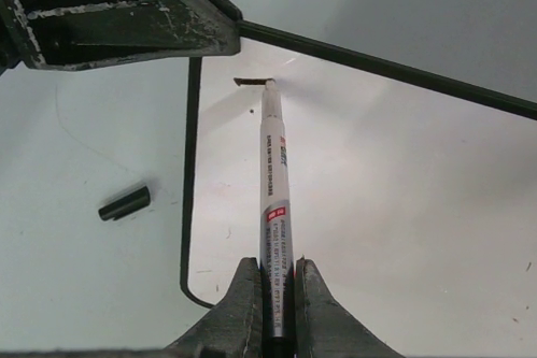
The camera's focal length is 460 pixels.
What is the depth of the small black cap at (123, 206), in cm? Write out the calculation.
True size ≈ 4.2 cm
Edge pixels: (101, 218), (150, 193)
Size in pixels = sqrt((150 - 101)^2 + (218 - 193)^2) = 55 px
Distance = focal length * true size / size in pixels = 460 * 4.2 / 55 = 35.1 cm
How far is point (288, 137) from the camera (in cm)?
22.3
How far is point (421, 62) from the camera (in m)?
0.38
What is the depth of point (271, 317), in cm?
9.4
